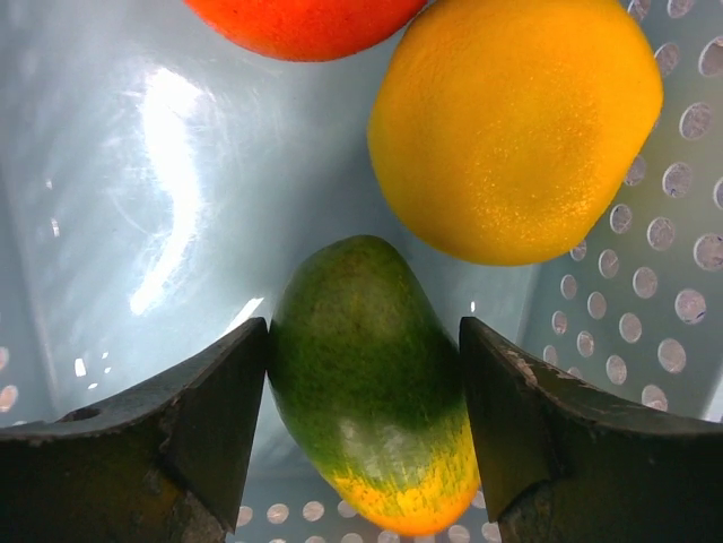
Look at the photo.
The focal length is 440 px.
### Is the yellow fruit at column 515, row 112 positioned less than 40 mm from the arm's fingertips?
no

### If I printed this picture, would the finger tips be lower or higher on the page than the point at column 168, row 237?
lower

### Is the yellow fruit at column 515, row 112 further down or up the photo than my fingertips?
up

